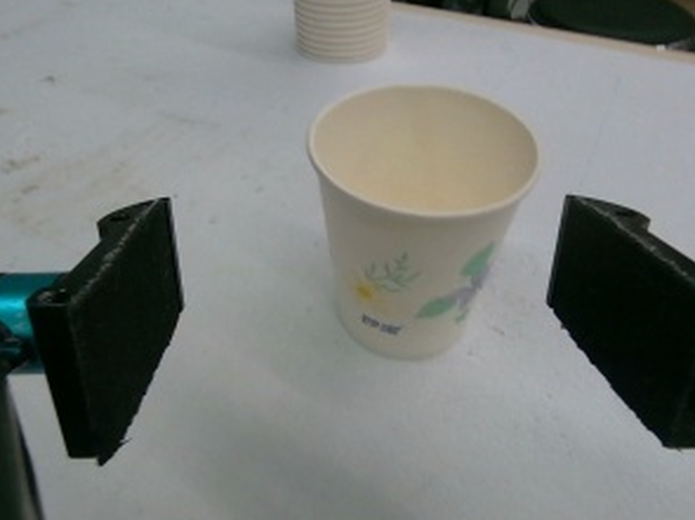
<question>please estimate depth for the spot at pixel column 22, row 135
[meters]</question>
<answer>The spot at pixel column 22, row 135 sits about 0.311 m away.</answer>
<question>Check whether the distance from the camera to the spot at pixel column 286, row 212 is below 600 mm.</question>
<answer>yes</answer>
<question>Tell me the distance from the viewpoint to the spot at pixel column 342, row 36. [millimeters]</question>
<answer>The depth is 368 mm.</answer>
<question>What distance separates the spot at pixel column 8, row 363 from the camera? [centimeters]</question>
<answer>7.2 cm.</answer>
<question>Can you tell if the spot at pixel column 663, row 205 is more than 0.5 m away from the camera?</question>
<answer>no</answer>
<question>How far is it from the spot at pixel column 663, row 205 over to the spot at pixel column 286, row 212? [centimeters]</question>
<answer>Somewhere around 18.8 cm.</answer>
